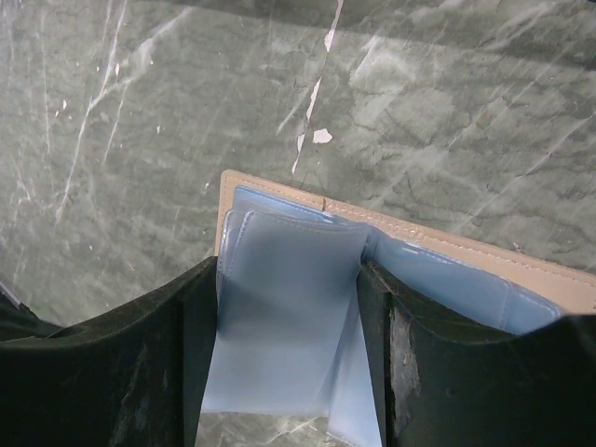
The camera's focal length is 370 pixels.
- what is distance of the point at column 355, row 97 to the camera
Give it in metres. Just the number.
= 0.144
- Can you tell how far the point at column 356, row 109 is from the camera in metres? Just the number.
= 0.145
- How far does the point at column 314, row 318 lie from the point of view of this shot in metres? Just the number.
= 0.155
